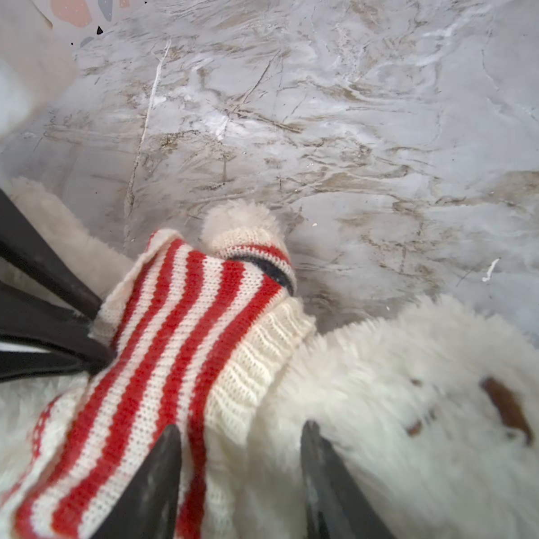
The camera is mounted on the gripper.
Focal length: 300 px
**left or right: which way does the teddy bear seen at (10, 452) go to reach the striped sweater seen at (208, 319)?**
Right

**Would a 5 cm forward shift leave the gripper's fingertips beyond the striped sweater seen at (208, 319)?**
Yes

**Hey, in this wrist-cam shot, is the teddy bear seen at (10, 452) down or up from the striped sweater seen at (208, 319)?**
Down

